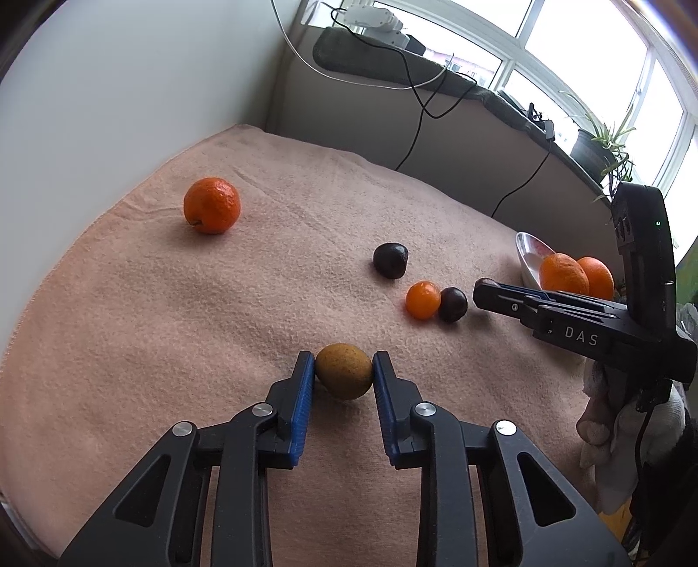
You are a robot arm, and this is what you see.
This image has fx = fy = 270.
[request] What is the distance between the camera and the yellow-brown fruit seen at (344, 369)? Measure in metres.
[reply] 0.109
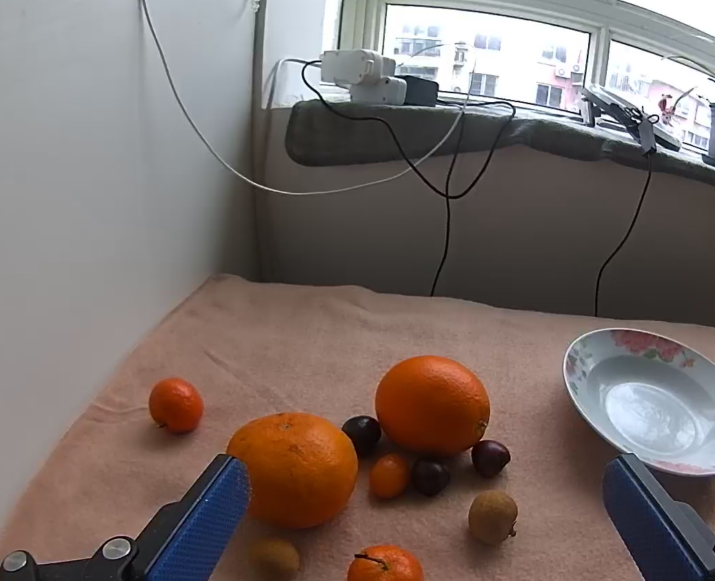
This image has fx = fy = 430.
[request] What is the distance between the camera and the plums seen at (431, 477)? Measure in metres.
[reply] 0.227
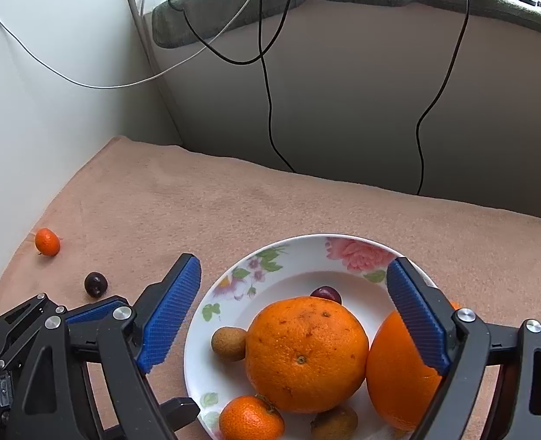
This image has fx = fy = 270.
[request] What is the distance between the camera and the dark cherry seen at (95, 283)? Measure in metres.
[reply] 0.230
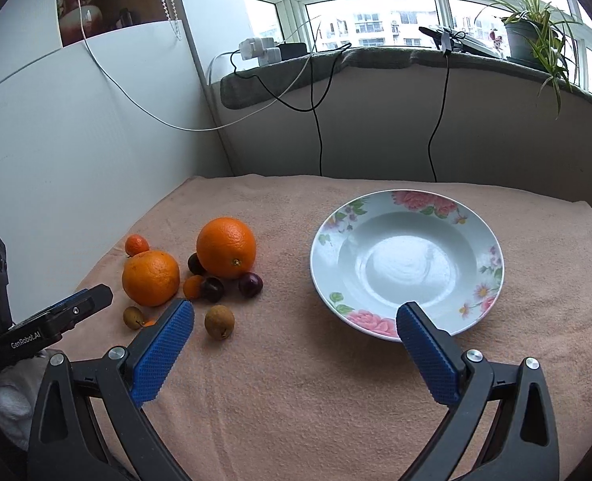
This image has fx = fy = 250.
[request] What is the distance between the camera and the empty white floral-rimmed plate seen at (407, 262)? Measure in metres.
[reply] 0.217
